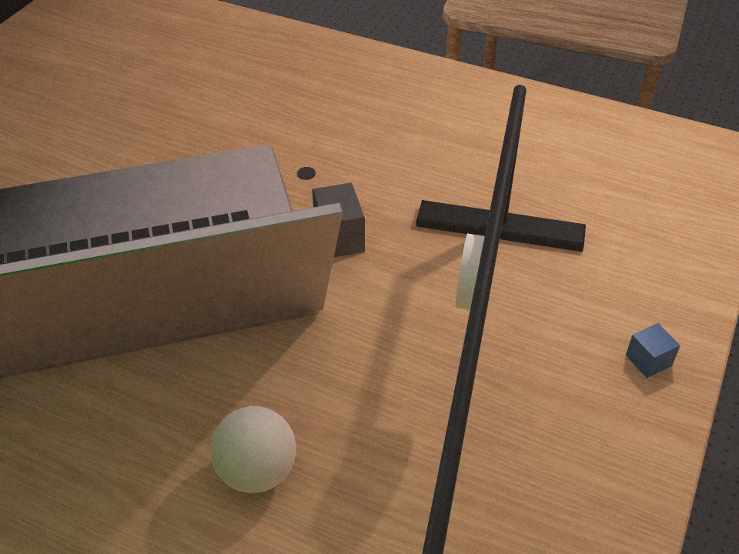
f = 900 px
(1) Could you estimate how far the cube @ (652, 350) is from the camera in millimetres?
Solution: 735
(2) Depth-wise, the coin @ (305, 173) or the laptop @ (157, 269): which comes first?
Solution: laptop
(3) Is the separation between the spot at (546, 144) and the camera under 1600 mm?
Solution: yes
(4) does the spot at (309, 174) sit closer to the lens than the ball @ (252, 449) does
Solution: no
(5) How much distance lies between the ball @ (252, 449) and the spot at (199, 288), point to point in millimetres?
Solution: 124
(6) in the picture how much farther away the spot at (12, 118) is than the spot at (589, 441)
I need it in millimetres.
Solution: 289
